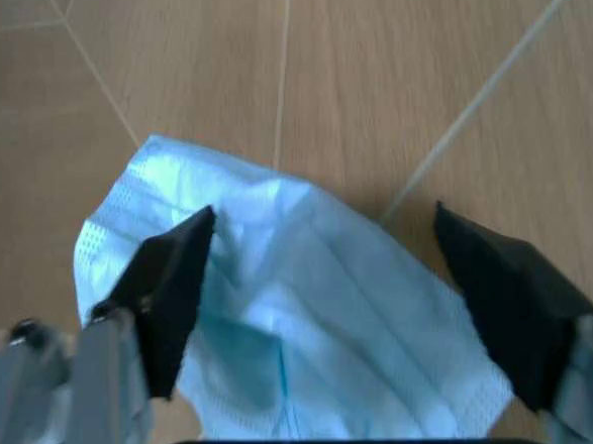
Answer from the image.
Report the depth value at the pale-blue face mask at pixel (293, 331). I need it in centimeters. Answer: 12.3
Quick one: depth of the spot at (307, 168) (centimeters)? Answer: 14.6
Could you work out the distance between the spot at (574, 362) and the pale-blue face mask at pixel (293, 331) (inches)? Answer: 3.2
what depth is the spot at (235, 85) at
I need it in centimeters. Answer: 16.5
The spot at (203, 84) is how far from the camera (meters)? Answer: 0.169
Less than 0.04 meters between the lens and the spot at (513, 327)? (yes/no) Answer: no
